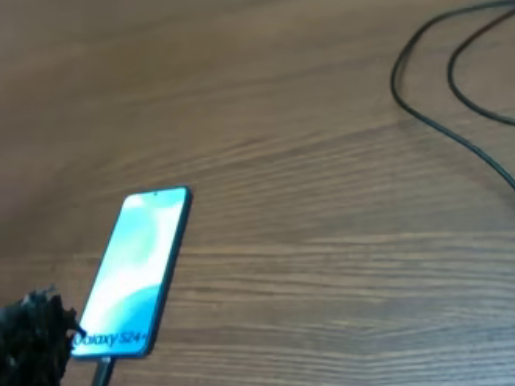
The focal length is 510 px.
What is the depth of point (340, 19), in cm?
60.5
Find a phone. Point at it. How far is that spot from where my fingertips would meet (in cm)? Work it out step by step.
Where the fingertips would meet: at (317, 323), depth ≈ 9.5 cm
Phone: at (124, 308), depth ≈ 41.8 cm
Ahead = object depth - fingertip depth = 41.8 - 9.5 = 32.3 cm
Right of the fingertips ≈ -16.1 cm
Down from the fingertips ≈ 10.7 cm
Straight-line distance = sqrt(ahead^2 + right^2 + down^2) = sqrt(32.3^2 + (-16.1)^2 + 10.7^2) = 37.6 cm
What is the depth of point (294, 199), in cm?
44.9
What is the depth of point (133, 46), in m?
0.721
